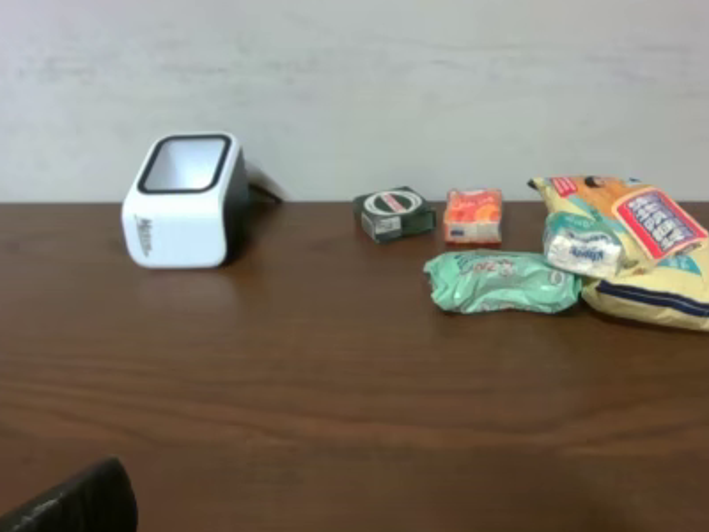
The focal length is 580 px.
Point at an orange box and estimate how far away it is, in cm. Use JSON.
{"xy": [474, 213], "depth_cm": 50.2}
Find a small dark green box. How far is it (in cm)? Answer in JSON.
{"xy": [394, 213], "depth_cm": 52.0}
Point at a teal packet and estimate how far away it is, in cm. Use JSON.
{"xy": [484, 281], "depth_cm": 41.3}
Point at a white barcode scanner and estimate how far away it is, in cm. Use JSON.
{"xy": [186, 201], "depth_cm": 47.2}
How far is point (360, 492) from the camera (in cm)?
29.5
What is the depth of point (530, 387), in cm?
35.8
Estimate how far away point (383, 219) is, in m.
0.515
